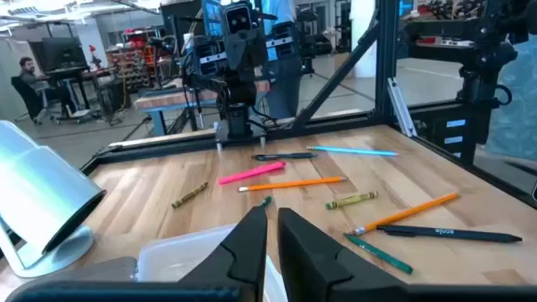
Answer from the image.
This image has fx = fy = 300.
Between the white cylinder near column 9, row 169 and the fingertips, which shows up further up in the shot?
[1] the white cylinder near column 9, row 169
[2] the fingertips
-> 1
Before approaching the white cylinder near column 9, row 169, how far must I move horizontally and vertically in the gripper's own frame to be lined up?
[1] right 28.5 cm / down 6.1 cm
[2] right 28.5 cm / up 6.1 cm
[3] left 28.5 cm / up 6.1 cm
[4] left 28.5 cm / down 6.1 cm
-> 4
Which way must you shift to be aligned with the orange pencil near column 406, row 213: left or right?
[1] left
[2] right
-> 2
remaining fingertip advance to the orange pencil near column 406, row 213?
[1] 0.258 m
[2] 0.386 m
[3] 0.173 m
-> 1
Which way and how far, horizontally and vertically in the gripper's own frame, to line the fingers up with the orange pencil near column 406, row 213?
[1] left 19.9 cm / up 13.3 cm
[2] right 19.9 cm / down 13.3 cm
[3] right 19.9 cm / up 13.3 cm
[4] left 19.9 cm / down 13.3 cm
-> 2
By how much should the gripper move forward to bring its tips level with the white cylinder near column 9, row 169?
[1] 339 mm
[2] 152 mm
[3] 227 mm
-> 3
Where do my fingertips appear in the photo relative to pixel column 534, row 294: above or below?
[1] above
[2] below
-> 1
